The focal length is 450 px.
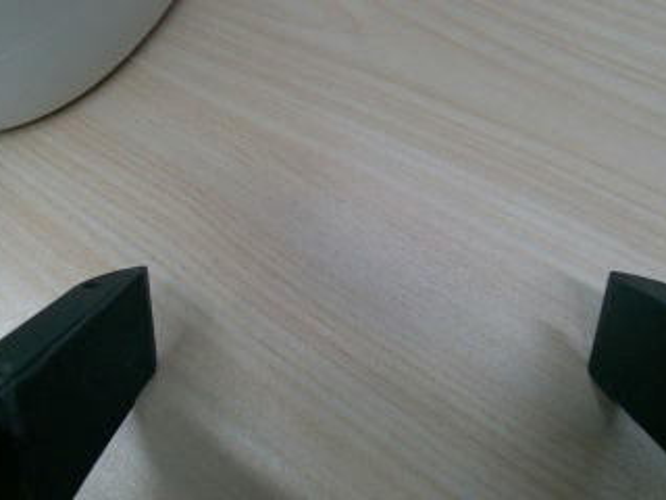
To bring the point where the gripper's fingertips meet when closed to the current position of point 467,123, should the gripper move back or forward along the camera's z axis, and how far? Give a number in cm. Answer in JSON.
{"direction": "forward", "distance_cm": 1.8}

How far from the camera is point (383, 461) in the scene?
0.300 feet

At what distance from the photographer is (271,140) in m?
0.13

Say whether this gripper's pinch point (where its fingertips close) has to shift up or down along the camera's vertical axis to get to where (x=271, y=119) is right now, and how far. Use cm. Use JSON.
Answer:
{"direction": "up", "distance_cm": 4.6}

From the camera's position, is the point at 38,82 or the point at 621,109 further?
the point at 621,109

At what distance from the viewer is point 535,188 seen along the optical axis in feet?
0.40

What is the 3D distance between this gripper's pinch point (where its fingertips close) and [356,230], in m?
0.01

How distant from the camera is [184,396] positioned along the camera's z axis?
0.313 ft

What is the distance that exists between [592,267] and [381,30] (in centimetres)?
9.6

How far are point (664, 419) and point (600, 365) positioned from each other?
0.077 feet

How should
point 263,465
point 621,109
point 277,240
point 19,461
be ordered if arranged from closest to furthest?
point 19,461
point 263,465
point 277,240
point 621,109

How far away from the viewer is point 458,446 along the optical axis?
0.305ft

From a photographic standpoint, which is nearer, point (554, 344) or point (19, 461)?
point (19, 461)

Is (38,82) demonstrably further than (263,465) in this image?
Yes

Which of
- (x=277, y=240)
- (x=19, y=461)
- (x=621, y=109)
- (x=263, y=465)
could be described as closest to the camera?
(x=19, y=461)

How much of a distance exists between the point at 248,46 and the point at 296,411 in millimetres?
111

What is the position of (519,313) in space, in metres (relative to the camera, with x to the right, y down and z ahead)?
(0.044, 0.015, 0.106)

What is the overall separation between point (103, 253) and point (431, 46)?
115mm

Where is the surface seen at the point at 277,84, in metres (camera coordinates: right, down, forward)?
(-0.017, -0.050, 0.135)

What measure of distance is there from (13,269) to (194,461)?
0.06 m

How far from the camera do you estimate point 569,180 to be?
123 millimetres

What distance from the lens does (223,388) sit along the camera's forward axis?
0.10 metres

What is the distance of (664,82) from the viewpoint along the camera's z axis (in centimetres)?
13.9

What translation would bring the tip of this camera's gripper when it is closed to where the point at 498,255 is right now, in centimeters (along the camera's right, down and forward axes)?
(3.4, -0.7, 0.0)

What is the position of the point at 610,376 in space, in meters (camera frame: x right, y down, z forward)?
(0.052, 0.023, 0.084)

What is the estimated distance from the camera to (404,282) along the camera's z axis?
0.11m
